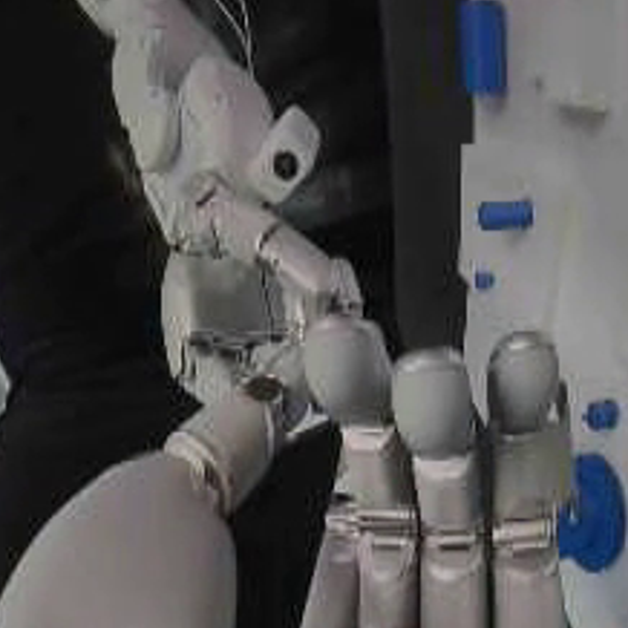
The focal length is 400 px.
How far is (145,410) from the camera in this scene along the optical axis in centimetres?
119.7

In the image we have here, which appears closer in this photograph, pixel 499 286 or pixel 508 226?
pixel 508 226

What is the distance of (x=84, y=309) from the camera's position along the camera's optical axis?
1.341m

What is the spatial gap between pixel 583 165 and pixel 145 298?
1.363 metres

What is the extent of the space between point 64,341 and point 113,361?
22.7 cm

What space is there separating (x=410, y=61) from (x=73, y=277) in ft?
4.256

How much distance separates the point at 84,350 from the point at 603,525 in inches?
65.14

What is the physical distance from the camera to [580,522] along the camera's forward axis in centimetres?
18.9

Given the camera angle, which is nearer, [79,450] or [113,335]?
[79,450]

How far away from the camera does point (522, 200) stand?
25.0cm

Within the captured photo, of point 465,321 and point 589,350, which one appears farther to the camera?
point 465,321

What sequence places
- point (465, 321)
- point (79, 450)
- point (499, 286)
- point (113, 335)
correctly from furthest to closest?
point (113, 335) → point (79, 450) → point (465, 321) → point (499, 286)

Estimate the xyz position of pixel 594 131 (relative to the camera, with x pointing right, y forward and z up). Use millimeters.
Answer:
(157, 184, 92)

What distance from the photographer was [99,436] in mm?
1138

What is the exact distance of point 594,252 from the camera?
0.196 m

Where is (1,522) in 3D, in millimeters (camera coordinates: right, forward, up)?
(-1015, 902, -481)

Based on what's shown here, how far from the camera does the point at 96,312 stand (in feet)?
4.436

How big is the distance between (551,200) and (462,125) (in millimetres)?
185

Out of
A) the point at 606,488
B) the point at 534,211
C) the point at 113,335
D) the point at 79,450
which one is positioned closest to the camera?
the point at 606,488

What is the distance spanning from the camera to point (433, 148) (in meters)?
0.481

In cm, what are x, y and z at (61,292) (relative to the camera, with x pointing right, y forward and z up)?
(-96.3, 131.1, 11.1)

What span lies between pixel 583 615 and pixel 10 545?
1334 mm

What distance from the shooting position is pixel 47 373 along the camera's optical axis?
1.437m
